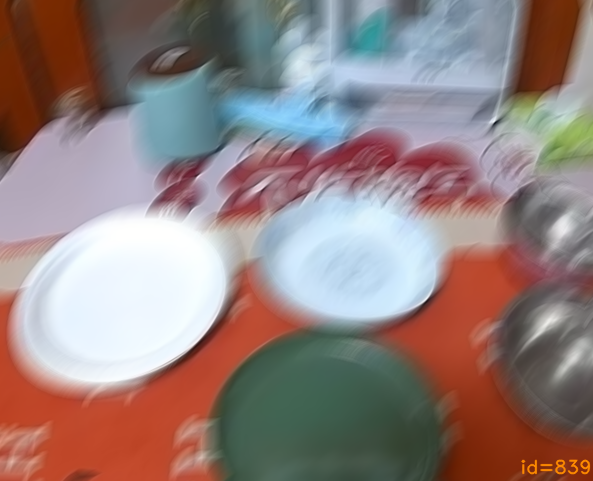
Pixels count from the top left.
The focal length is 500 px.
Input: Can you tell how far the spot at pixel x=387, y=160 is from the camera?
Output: 63.4 centimeters
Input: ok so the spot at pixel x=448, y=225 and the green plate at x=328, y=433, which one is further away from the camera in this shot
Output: the spot at pixel x=448, y=225
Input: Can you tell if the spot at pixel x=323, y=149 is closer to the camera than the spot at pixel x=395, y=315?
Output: no
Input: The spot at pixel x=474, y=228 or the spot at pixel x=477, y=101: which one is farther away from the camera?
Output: the spot at pixel x=477, y=101
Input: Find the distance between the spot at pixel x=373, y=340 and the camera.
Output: 40.1 centimeters
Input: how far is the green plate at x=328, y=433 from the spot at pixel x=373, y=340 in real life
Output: 8.8 centimeters
